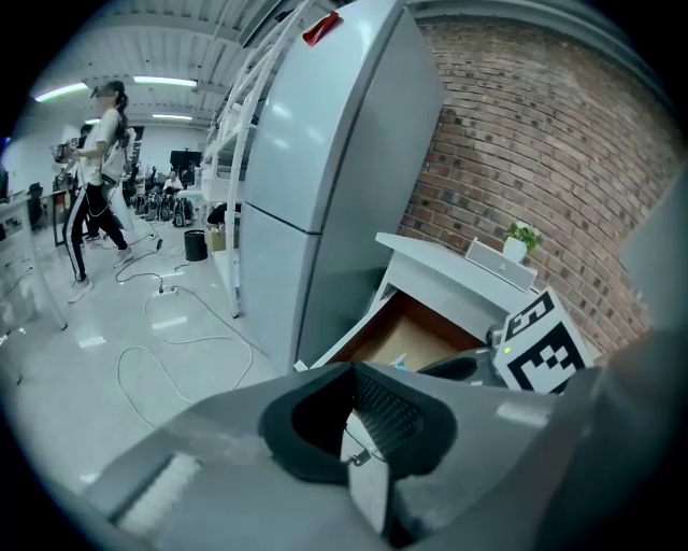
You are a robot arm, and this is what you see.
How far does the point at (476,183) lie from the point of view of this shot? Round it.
Close to 54 cm.

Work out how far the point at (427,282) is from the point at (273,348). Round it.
Straight line: 66 cm.

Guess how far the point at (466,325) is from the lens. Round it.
It's roughly 24 cm from the lens.

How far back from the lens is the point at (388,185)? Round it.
51 cm.

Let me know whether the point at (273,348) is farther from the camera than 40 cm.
yes

